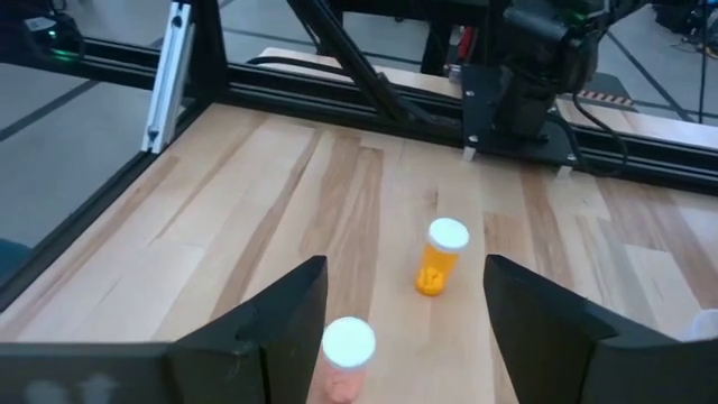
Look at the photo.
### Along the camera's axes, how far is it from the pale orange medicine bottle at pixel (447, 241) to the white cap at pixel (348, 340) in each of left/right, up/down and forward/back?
Left by 6.2 centimetres / down by 4.3 centimetres / back by 5.5 centimetres

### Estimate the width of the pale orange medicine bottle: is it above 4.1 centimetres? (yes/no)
No

